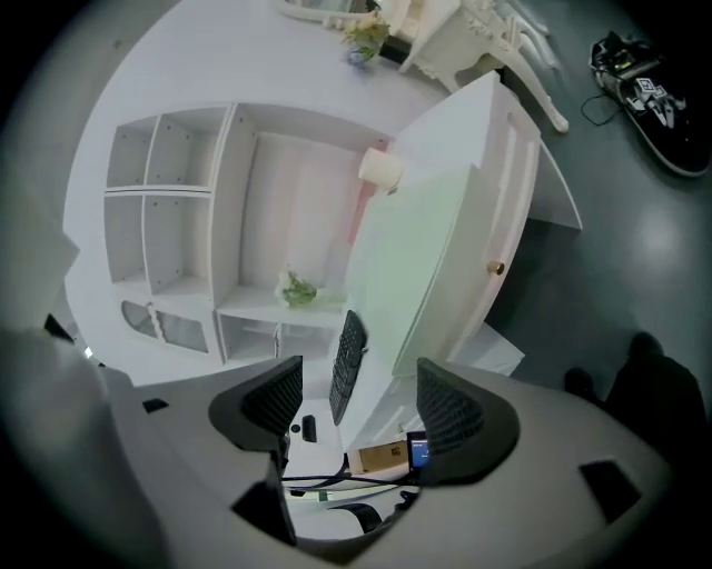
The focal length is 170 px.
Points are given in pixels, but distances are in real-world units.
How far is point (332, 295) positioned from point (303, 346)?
39.1 cm

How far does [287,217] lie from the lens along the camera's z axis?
66.7 cm

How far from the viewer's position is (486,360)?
474 mm

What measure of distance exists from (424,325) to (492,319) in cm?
89.9

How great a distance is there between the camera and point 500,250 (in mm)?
225

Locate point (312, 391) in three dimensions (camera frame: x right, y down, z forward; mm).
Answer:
(-313, 745, 1011)

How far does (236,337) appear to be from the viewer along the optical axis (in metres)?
0.699

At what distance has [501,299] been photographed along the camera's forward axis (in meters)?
0.745

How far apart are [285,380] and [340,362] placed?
0.508 metres

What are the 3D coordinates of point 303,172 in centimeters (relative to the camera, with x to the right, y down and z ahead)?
(-22.8, -45.6, 61.0)

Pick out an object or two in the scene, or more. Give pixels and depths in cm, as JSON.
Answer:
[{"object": "panel", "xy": [416, 255], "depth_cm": 19.4}]

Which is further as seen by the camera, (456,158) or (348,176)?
(348,176)

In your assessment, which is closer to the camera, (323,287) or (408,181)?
(408,181)

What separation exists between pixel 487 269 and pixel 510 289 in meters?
0.758

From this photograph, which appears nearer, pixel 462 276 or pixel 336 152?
pixel 462 276

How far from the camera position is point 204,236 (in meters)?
0.594

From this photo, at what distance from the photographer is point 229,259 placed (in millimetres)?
584

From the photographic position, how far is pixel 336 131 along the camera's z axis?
464 mm
